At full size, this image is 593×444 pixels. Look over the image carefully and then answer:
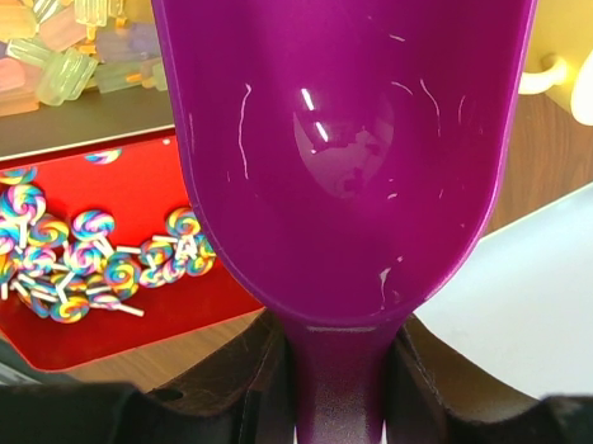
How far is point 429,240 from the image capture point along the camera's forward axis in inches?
3.51

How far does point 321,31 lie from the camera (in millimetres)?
84

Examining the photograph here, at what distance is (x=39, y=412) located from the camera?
0.114ft

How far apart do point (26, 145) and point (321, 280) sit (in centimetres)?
22.0

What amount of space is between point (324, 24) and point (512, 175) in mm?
470

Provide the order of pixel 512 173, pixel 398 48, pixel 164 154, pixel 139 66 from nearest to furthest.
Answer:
pixel 398 48 < pixel 139 66 < pixel 164 154 < pixel 512 173

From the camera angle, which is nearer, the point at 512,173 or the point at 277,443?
the point at 277,443

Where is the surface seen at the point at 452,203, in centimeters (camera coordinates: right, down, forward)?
(2.8, -0.3, 8.7)

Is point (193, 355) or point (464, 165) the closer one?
point (464, 165)

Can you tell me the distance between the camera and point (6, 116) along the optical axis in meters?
0.282

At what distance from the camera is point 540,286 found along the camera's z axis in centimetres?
57.2

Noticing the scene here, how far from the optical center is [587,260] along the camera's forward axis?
57.4 cm

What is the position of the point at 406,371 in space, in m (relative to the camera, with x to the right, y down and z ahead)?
(0.019, 0.026, 0.085)

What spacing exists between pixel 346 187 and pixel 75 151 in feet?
0.689

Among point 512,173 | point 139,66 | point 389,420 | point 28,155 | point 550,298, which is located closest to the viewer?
point 389,420

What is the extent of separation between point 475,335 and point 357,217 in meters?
0.522

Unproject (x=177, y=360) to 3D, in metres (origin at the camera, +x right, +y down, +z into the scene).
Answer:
(-0.122, 0.144, 0.524)

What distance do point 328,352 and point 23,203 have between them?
0.939 ft

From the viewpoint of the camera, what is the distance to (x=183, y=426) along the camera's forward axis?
45 millimetres

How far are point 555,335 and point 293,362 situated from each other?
52.4 centimetres

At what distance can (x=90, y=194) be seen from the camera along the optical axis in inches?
13.81

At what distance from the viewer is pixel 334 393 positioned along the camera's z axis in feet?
0.347

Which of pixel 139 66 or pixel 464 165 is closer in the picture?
pixel 464 165
